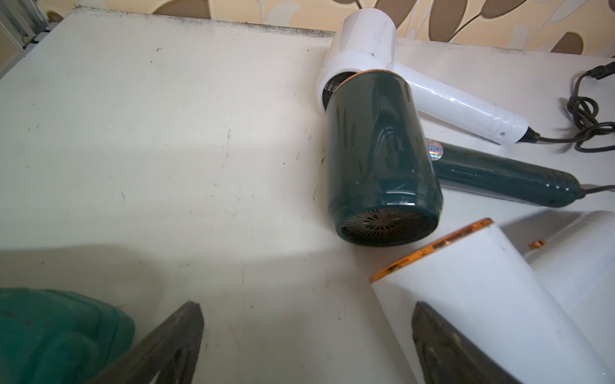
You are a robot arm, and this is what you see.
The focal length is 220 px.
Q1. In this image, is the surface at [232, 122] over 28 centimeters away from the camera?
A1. no

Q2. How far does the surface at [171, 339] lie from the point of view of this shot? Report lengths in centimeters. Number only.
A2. 7.5

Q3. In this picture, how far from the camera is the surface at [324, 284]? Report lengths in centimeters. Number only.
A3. 14.8

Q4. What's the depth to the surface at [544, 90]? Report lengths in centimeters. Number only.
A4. 34.9

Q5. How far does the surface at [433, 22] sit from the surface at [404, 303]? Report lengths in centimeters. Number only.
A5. 47.5

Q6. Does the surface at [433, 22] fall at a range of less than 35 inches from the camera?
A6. yes

